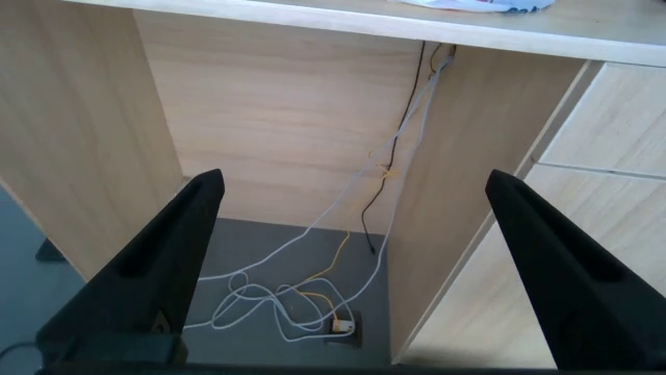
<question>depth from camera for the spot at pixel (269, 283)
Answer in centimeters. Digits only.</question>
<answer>112.0</answer>
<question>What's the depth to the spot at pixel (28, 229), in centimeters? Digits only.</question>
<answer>120.5</answer>
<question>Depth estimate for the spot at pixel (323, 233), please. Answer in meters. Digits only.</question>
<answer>1.239</answer>
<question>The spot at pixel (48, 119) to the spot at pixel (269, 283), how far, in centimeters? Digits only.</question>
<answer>72.6</answer>
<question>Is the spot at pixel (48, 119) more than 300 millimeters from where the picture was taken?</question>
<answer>Yes</answer>
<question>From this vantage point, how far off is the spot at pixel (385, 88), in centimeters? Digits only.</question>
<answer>85.6</answer>
